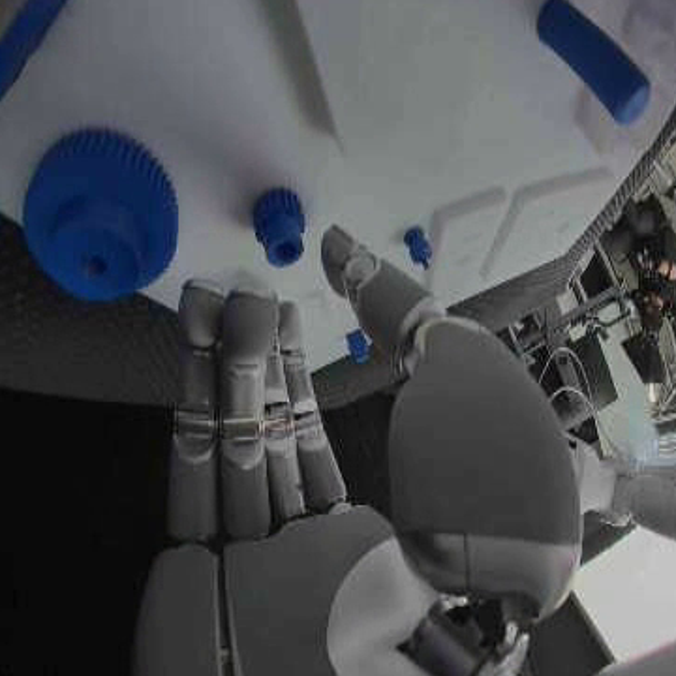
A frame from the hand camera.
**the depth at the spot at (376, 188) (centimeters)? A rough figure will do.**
11

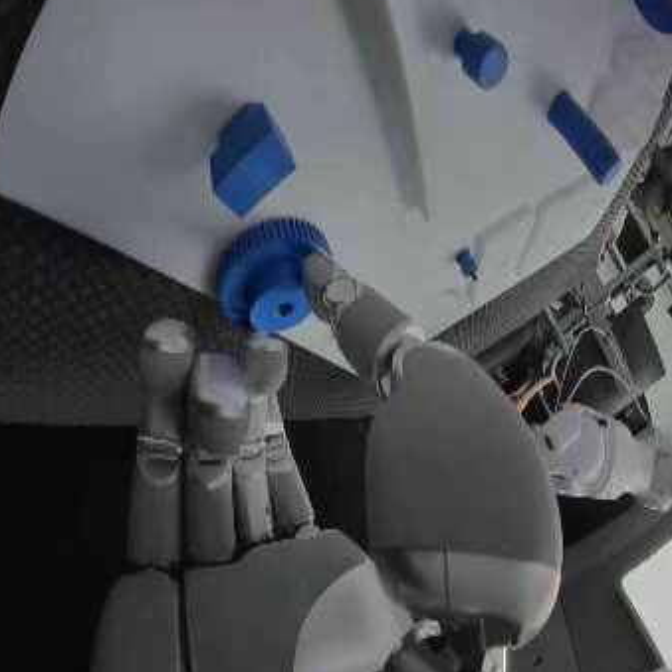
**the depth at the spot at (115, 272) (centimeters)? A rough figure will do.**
10

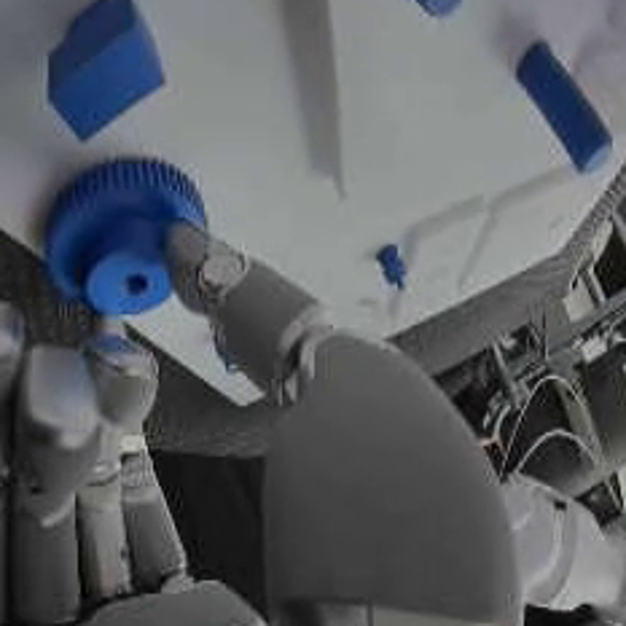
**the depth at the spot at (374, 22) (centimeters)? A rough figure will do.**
9

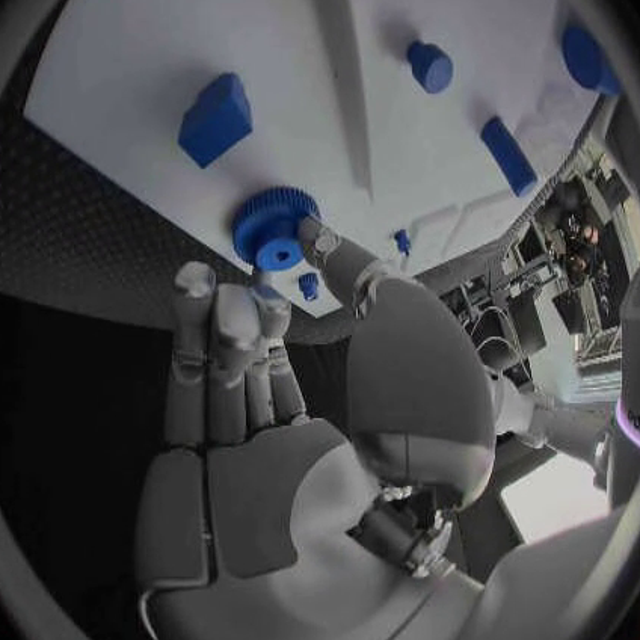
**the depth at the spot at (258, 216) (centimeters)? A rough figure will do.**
10

